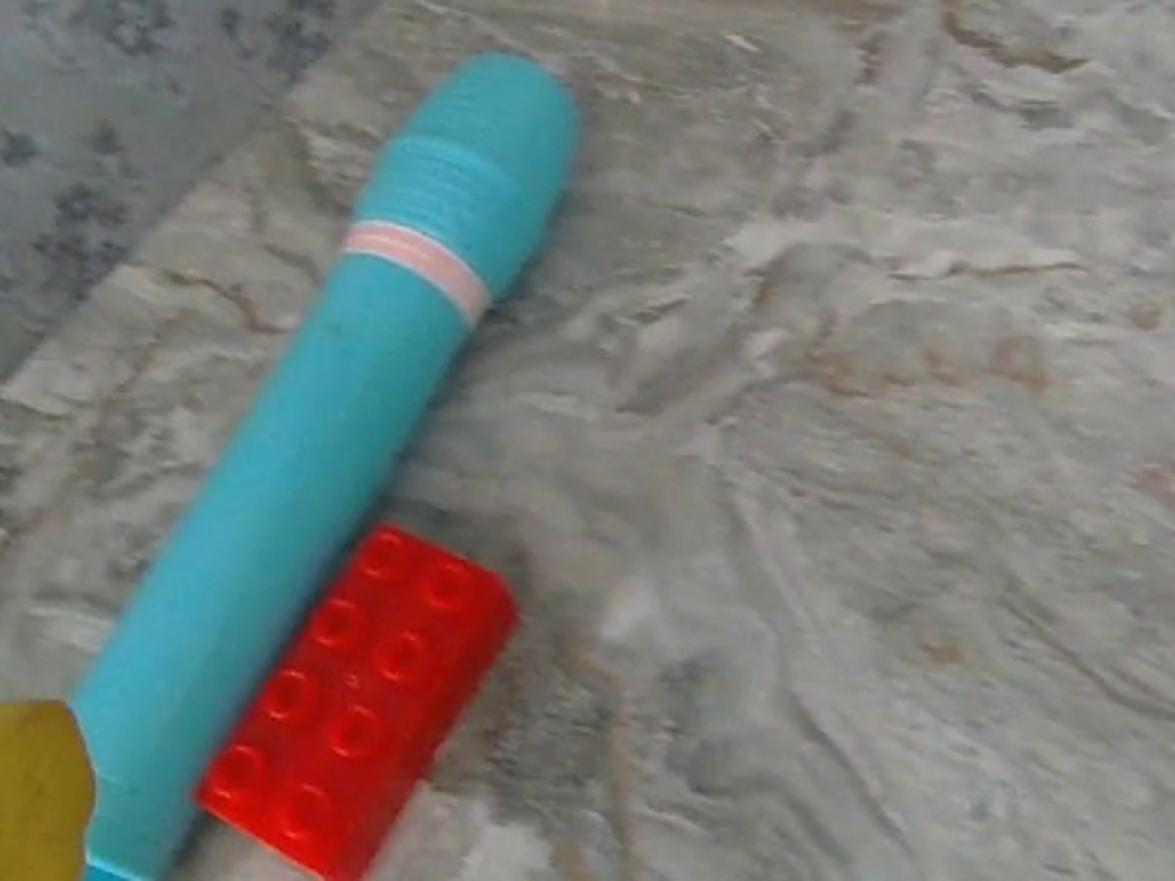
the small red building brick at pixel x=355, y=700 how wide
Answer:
0.035 m or so.
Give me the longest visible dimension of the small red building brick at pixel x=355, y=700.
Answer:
About 0.063 m, I think.
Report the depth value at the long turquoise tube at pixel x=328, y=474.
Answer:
Its depth is about 0.244 m.
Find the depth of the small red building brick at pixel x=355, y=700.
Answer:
Depth: 0.223 m.
